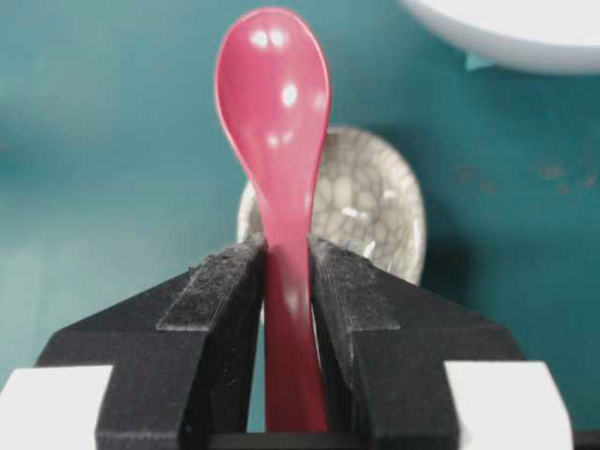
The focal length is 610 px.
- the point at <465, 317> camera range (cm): 9
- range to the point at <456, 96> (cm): 24
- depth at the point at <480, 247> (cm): 21
